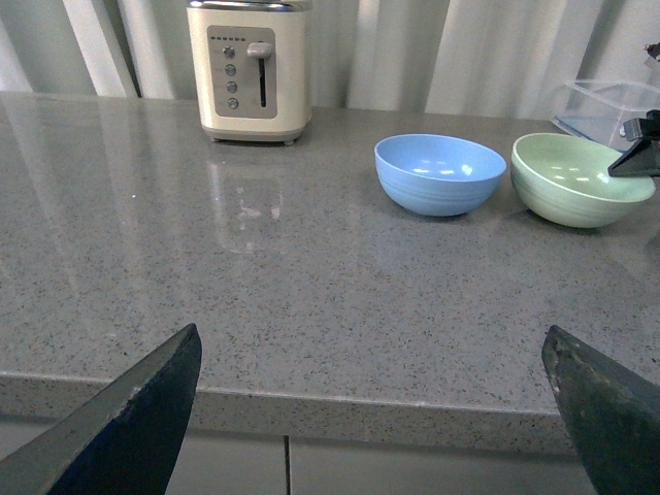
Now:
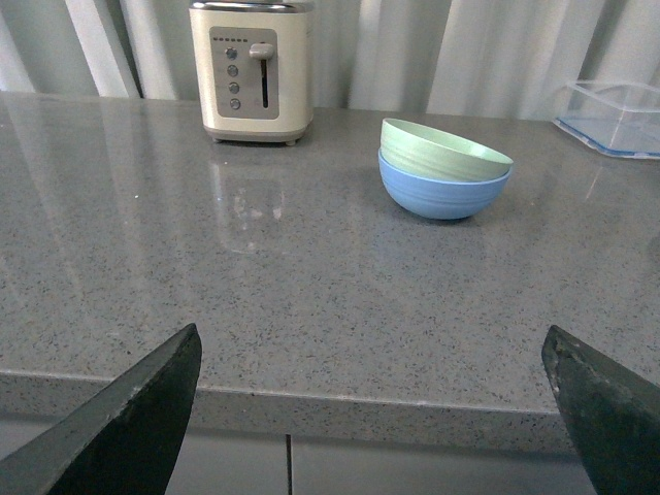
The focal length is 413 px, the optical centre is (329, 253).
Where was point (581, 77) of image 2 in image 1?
[579, 77]
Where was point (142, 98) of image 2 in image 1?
[140, 97]
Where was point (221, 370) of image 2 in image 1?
[218, 371]
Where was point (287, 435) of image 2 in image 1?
[285, 436]
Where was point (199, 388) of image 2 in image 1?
[197, 389]
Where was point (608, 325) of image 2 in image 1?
[607, 325]
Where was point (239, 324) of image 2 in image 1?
[237, 324]
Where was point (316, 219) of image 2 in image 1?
[314, 218]
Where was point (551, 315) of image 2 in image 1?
[550, 314]
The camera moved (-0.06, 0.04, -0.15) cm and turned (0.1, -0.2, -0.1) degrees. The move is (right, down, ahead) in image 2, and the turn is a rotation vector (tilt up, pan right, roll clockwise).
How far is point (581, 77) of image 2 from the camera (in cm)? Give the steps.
Match in image 1: (579, 77)
Lens distortion: small
Without the rotation = (579, 77) rotated by (-0.1, 0.2, 0.1) degrees = (581, 78)
Parallax in y = 78 - 77 = 1 px, too small to triangulate
Depth by eye ≈ 76.7 cm
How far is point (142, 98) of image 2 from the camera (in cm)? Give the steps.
Match in image 1: (140, 97)
Lens distortion: small
Without the rotation = (140, 97) rotated by (-0.1, 0.2, 0.1) degrees = (142, 98)
Parallax in x = 142 - 142 = 0 px, too small to triangulate
Depth by eye ≈ 81.4 cm
